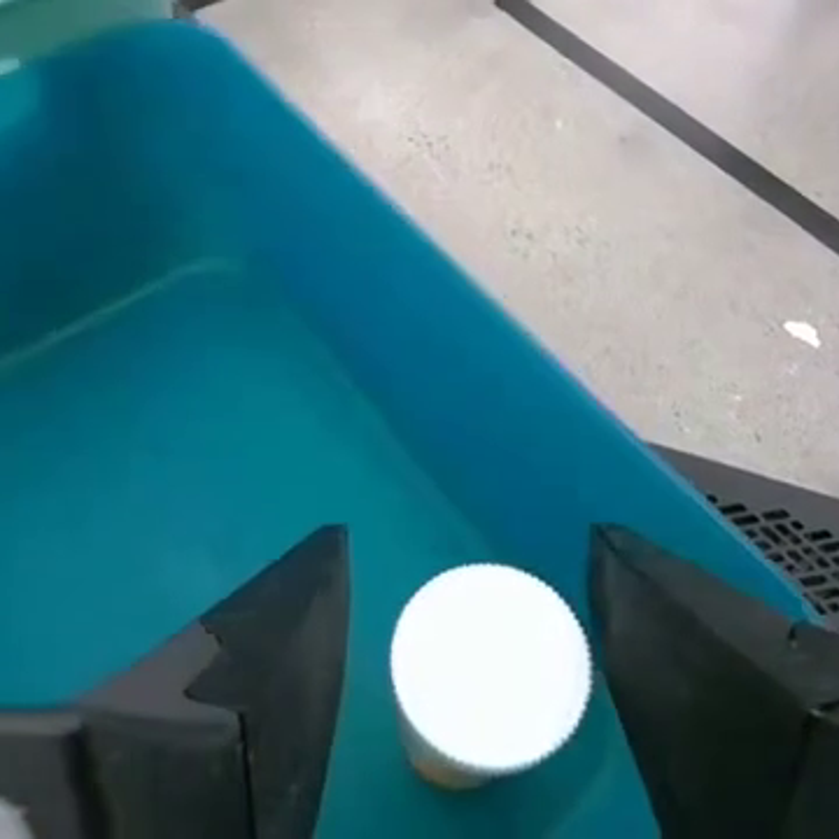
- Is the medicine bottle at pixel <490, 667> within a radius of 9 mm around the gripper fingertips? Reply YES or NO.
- NO
